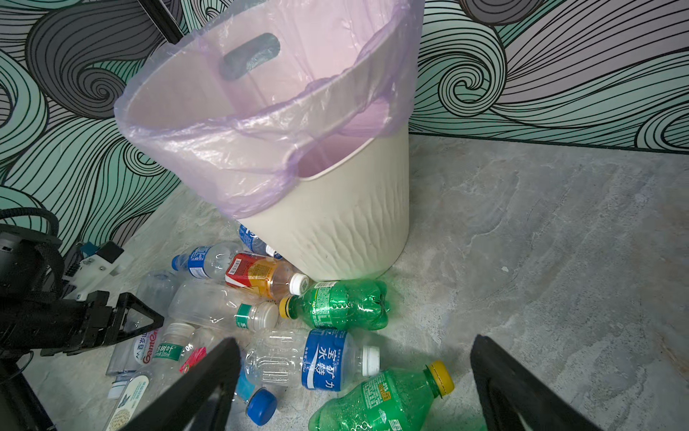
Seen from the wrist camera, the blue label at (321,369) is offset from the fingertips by 35 mm left.
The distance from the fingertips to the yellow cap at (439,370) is 225 mm.
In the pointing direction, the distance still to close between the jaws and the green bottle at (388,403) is 77 mm.
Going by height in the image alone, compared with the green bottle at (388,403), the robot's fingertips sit higher.
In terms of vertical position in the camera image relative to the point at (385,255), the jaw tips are further down.
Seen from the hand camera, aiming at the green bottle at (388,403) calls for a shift down.
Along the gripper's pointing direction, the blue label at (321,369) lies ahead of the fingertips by 113 mm.
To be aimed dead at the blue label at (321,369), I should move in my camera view down.
